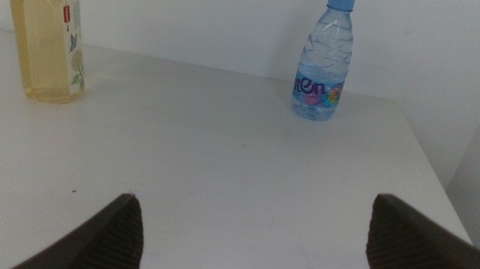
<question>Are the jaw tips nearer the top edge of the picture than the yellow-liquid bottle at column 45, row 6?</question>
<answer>no</answer>
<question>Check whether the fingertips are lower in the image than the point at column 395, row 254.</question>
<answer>no</answer>
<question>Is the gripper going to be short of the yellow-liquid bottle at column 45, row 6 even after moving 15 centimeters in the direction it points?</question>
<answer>yes</answer>
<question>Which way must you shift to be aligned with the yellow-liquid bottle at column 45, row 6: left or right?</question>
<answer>left</answer>
